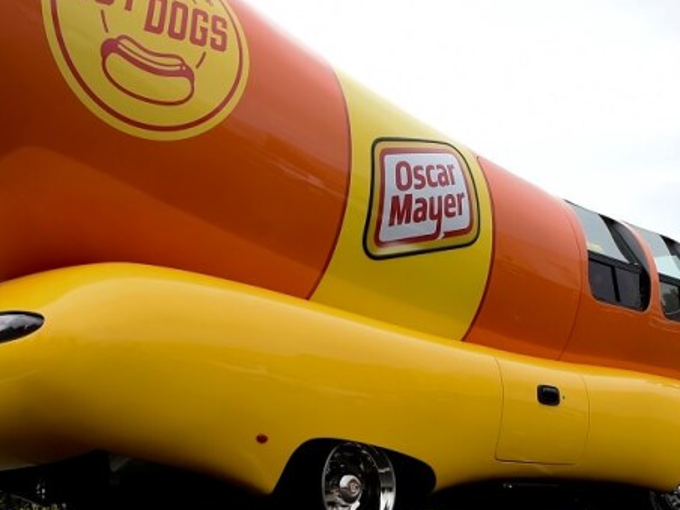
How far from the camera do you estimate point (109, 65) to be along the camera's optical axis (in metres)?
4.55

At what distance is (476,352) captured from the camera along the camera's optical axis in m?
6.26

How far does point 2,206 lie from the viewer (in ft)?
15.4

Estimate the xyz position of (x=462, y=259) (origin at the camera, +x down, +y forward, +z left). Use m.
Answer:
(0.03, 6.29, -0.72)

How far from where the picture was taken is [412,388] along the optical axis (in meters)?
5.59

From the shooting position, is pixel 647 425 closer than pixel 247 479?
No

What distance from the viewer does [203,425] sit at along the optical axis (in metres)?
4.55

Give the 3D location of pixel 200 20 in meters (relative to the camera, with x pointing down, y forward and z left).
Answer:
(-1.10, 4.95, 0.65)

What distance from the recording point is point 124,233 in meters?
4.80

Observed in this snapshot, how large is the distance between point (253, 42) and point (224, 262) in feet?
3.63

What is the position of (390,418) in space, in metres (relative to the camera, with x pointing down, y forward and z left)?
(0.83, 5.41, -0.25)

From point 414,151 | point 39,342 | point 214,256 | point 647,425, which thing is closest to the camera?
point 39,342

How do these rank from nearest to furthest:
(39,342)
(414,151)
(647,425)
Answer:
(39,342) → (414,151) → (647,425)

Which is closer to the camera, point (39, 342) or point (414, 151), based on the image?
point (39, 342)

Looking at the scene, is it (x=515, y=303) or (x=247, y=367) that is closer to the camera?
(x=247, y=367)

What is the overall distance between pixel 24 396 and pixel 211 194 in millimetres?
1334

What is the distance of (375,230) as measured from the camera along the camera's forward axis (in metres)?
5.75

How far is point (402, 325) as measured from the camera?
5.95 m

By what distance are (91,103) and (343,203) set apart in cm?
156

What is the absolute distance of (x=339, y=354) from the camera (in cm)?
522

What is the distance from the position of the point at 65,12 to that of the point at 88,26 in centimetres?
12

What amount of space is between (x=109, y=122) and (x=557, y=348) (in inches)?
146

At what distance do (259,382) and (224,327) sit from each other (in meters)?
0.30
